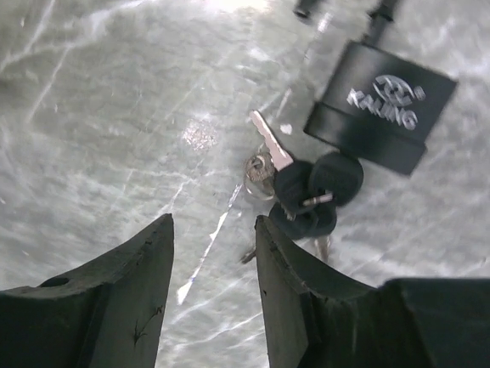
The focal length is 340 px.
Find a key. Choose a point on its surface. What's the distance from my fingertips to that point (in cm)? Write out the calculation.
Where the fingertips would meet: at (213, 222), depth ~ 14.9 cm
Key: at (336, 174), depth ~ 17.4 cm
Forward = object depth - fingertip depth = 17.4 - 14.9 = 2.5 cm
Right of the fingertips ~ 6.3 cm
Down from the fingertips ~ -2.2 cm
Straight-line distance = sqrt(forward**2 + right**2 + down**2) = sqrt(2.5**2 + 6.3**2 + (-2.2)**2) = 7.1 cm
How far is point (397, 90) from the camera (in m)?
0.148
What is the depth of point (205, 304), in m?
0.245
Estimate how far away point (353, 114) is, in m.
0.155
